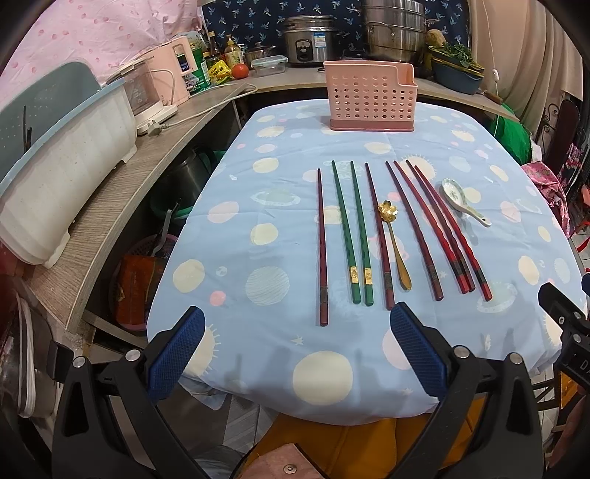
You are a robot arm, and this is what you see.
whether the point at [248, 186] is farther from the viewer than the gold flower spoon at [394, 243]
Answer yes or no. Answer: Yes.
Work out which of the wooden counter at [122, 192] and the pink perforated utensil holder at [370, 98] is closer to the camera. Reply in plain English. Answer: The wooden counter is closer to the camera.
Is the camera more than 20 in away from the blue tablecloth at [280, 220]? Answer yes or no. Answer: No.
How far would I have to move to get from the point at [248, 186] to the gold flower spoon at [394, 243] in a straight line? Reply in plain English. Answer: I get 9.0 in.
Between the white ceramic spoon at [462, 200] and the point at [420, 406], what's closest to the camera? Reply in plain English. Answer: Going with the point at [420, 406].
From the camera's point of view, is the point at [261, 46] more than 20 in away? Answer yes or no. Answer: Yes.
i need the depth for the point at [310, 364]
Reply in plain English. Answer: Close to 7.0 in.
